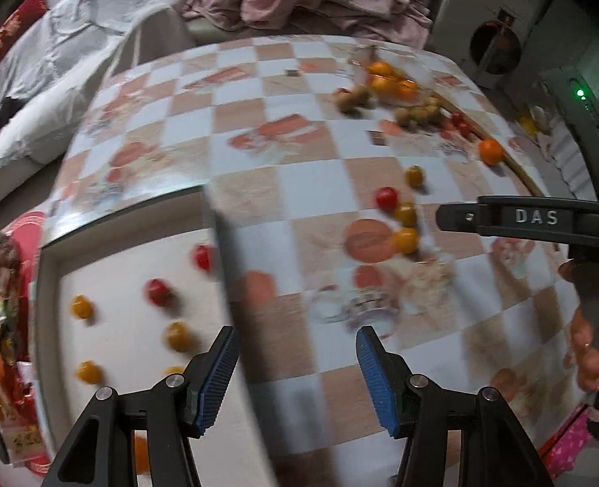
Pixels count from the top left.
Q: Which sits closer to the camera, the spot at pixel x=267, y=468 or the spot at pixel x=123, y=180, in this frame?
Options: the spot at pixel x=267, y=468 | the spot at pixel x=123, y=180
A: the spot at pixel x=267, y=468
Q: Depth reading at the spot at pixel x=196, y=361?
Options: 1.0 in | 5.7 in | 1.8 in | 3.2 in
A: 3.2 in
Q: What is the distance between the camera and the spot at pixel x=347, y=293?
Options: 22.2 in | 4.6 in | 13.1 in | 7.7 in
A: 7.7 in
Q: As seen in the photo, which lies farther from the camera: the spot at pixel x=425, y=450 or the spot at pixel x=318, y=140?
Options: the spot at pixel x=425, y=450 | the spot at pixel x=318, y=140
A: the spot at pixel x=318, y=140
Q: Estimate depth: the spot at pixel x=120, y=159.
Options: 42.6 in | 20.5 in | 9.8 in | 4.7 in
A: 9.8 in
